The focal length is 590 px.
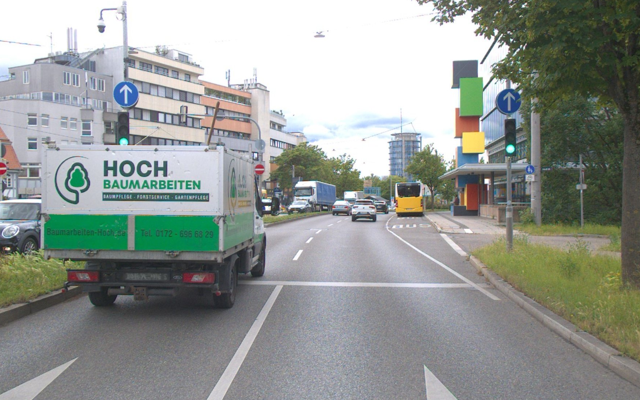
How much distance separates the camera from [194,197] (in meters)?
6.23

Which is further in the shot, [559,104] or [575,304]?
[559,104]

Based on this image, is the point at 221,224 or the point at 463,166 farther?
the point at 463,166

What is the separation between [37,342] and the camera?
6.33 meters

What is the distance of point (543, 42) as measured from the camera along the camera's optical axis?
8.13m

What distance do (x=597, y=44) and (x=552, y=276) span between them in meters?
3.92

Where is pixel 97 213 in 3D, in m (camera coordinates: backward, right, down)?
(-6.27, -2.37, 0.14)

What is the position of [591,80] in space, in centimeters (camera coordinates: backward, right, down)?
(-902, 417, -175)

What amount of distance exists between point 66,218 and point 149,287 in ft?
3.71

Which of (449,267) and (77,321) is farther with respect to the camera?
(449,267)

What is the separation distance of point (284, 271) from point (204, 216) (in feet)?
21.2

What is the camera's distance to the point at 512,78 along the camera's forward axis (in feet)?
36.4

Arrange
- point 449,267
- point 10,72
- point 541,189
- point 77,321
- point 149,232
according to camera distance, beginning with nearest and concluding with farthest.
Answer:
1. point 149,232
2. point 77,321
3. point 449,267
4. point 541,189
5. point 10,72

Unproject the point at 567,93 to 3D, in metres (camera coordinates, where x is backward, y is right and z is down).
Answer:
(-9.16, 3.86, -1.59)

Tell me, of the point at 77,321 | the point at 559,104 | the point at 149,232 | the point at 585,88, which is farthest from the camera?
the point at 559,104

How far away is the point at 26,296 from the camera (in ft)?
25.4

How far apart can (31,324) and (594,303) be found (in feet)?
23.3

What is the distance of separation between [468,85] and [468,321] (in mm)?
42281

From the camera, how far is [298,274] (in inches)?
471

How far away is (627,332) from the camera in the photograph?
6.03 meters

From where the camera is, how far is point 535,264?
11.3 metres

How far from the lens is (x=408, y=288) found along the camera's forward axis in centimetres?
1022

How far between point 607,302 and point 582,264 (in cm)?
404
